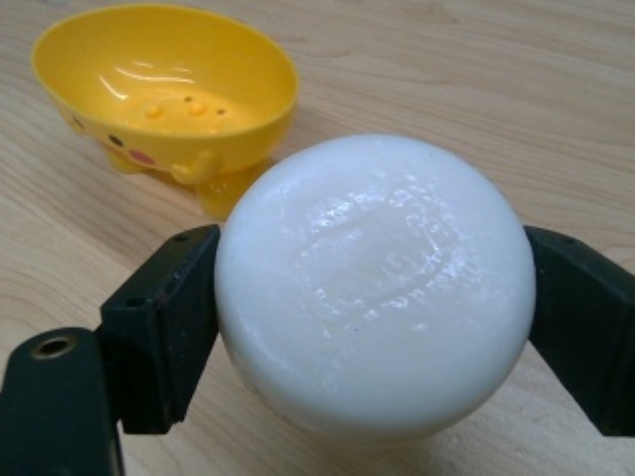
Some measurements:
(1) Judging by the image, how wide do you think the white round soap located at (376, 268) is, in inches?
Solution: Approximately 2.4 inches.
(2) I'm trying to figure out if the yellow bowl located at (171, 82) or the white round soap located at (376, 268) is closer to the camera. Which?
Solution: The white round soap.
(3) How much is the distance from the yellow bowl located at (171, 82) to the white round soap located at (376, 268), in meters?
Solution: Approximately 0.180 meters.
